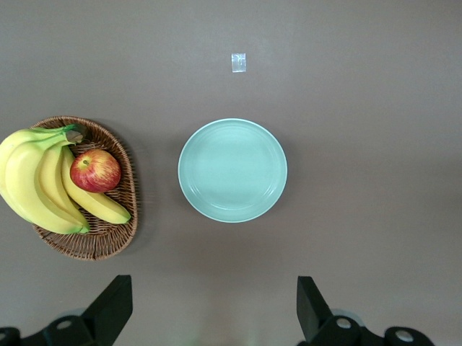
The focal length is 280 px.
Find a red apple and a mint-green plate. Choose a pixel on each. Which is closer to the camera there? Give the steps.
Red apple: pixel (95, 169), depth ≈ 45.3 cm
Mint-green plate: pixel (233, 163), depth ≈ 52.5 cm
Depths: 45.3 < 52.5
Closer: red apple
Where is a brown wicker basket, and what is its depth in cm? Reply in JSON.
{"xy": [106, 239], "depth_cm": 55.9}
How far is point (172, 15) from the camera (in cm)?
45.4
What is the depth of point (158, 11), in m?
0.45
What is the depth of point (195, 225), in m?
0.57
